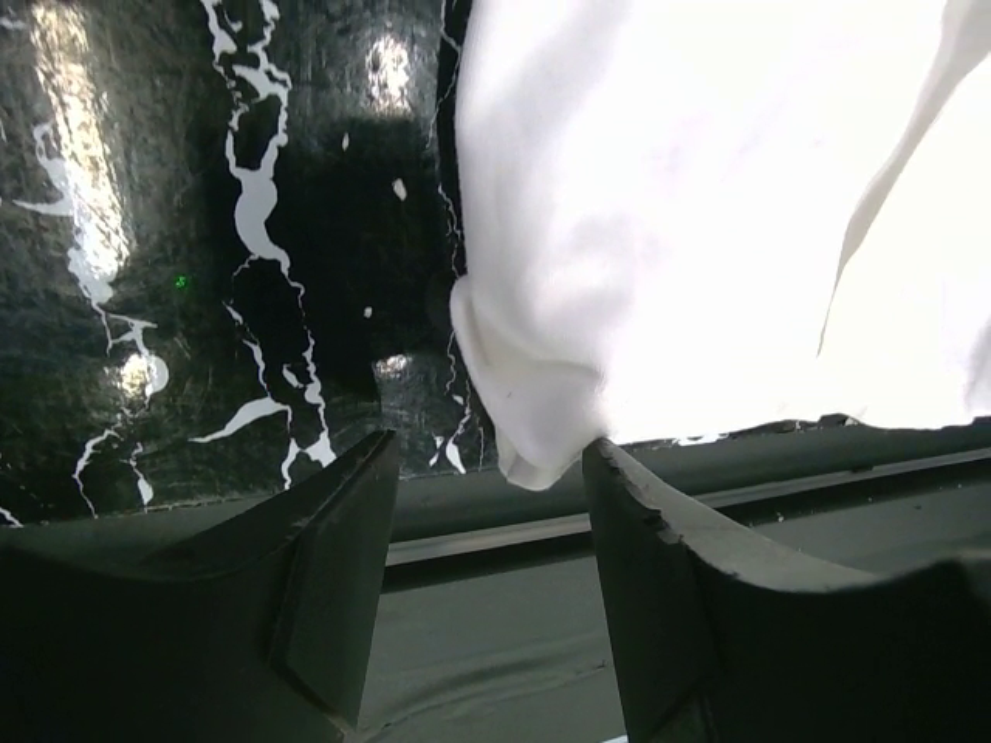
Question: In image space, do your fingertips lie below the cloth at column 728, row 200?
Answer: Yes.

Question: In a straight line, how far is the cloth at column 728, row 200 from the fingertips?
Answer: The straight-line distance between the gripper tips and the cloth at column 728, row 200 is 8.8 cm.

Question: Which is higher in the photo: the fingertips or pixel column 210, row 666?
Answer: The fingertips are higher in the photo.

